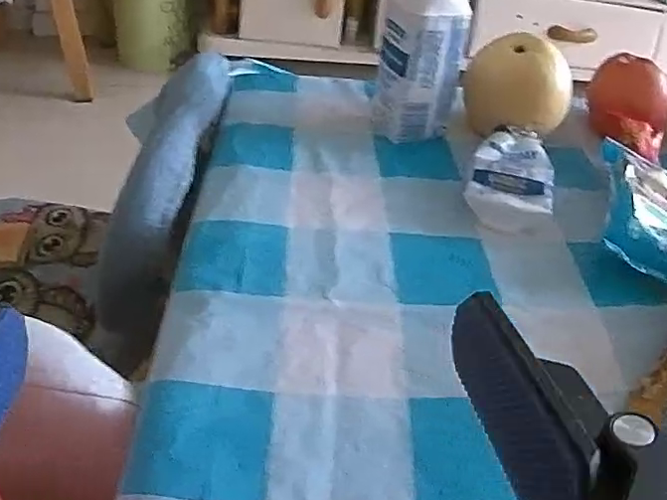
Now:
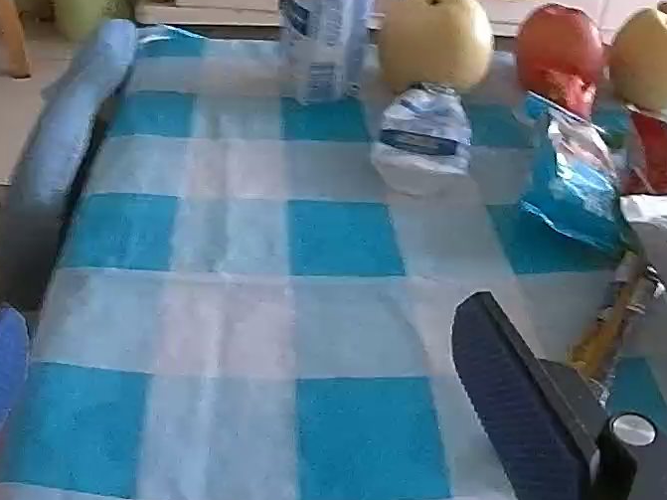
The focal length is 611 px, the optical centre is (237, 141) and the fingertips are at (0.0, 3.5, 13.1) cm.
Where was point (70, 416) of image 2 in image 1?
[199, 430]
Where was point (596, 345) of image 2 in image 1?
out of view
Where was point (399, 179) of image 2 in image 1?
[491, 216]
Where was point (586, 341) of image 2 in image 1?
[663, 367]
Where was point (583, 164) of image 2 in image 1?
[655, 206]
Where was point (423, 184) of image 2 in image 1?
[513, 221]
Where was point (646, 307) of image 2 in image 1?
out of view
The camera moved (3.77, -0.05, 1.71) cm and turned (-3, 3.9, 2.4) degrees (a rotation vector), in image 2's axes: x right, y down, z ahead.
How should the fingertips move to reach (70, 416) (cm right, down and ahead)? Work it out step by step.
Same point in image 1: (199, 430)
Lens distortion: too large to triangulate
Depth by eye ~ 21.0 cm
Right of the camera ~ -6.4 cm
Down from the camera ~ 10.5 cm
From the fingertips = (right, down, depth) - fingertips = (-6.4, 10.5, 21.0) - (0.0, 3.5, 13.1) = (-6.4, 7.0, 7.9) cm
Between the fingers? no
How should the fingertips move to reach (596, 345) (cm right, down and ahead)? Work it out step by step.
Same point in image 1: out of view, so can't triangulate
Depth by eye ~ 21.6 cm
Right of the camera ~ 15.2 cm
Down from the camera ~ 8.6 cm
From the fingertips = (right, down, depth) - fingertips = (15.2, 8.6, 21.6) - (0.0, 3.5, 13.1) = (15.2, 5.1, 8.5) cm
Between the fingers? no
